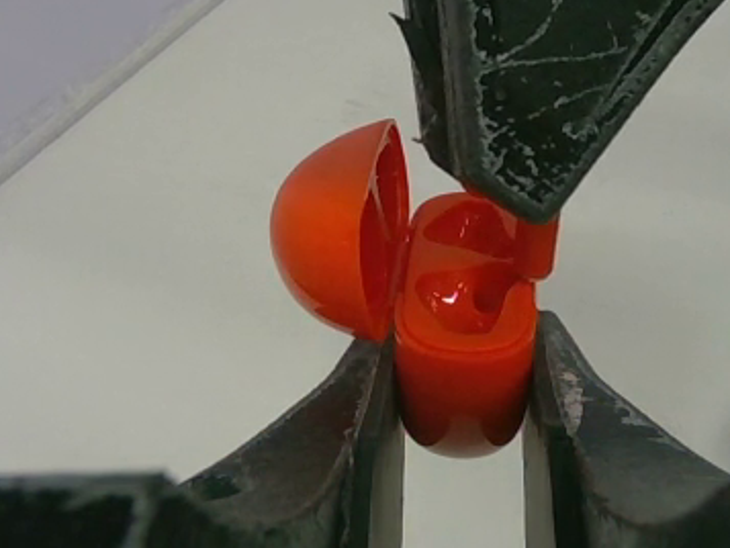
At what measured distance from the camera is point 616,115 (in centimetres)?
9.1

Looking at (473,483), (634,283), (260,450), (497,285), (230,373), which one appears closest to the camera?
(260,450)

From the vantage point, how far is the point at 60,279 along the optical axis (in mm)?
560

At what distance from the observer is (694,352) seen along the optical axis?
38.7 cm

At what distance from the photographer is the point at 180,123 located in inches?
25.68

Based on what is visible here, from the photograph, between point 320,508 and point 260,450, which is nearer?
point 320,508

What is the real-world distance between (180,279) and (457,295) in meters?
0.43

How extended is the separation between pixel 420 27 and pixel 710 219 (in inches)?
15.26

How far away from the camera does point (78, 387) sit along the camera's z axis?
49.0 centimetres

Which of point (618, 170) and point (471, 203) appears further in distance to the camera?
point (618, 170)

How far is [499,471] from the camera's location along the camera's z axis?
0.38 m

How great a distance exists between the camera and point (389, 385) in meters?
0.11

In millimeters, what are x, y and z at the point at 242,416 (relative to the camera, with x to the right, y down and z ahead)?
(-63, 75, 442)

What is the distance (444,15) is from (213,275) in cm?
44.5

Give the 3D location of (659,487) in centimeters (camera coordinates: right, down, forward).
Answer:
(2.6, 1.9, 6.9)

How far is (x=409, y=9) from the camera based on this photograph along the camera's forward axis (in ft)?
0.34

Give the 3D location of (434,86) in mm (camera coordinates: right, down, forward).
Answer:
(9, -25, 104)

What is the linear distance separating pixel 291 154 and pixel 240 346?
171 millimetres

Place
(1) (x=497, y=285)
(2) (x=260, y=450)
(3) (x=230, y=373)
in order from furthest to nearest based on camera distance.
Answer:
(3) (x=230, y=373) → (1) (x=497, y=285) → (2) (x=260, y=450)

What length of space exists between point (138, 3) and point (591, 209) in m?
0.47

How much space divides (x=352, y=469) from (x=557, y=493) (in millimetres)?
23

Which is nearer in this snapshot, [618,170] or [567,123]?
[567,123]

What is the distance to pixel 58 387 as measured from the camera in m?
0.49
